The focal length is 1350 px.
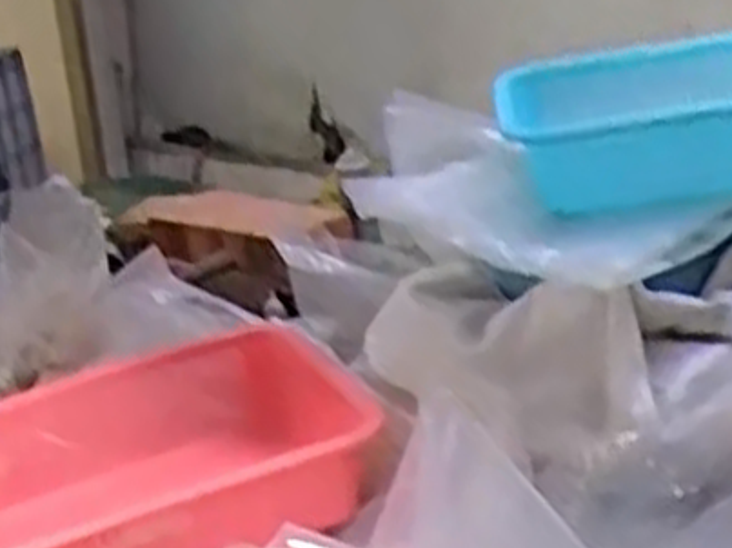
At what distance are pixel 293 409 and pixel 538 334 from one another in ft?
0.793

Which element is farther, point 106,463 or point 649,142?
point 106,463

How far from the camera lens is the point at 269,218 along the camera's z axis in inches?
60.22

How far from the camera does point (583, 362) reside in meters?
0.914

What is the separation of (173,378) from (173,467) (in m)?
0.079

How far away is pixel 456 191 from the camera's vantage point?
1027mm

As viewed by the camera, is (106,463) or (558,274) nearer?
(558,274)

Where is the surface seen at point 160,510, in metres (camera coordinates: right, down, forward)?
(-0.129, 0.149, 0.844)

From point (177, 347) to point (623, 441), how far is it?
14.70 inches

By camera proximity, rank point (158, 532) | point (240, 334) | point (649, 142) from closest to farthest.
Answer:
point (158, 532) < point (649, 142) < point (240, 334)

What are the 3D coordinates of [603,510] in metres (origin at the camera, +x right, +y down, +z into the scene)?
(0.144, 0.144, 0.825)

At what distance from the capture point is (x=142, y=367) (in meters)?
1.049

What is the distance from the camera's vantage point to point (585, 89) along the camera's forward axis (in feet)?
3.389

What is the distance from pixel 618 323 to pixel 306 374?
28.0cm

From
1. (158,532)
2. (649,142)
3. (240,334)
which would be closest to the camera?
(158,532)

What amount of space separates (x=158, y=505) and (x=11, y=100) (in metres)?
1.850

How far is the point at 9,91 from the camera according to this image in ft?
8.389

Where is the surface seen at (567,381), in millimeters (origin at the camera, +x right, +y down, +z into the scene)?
(135, 73, 914)

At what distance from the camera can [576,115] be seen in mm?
1031

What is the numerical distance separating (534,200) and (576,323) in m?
0.103

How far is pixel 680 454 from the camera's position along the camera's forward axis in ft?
2.744

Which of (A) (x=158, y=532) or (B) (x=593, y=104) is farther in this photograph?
(B) (x=593, y=104)

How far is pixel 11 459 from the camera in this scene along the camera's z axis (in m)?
1.026
